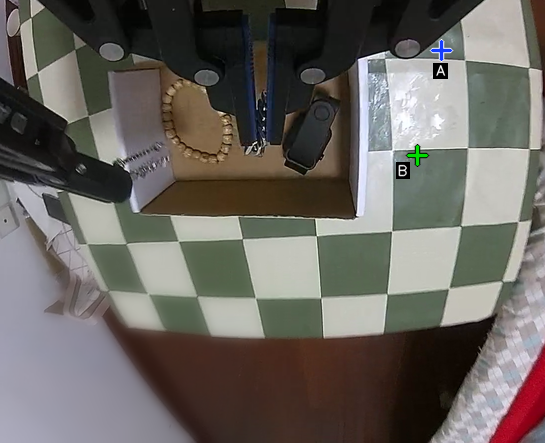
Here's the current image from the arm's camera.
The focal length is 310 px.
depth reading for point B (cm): 24.3
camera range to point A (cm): 19.7
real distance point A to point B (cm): 9.7
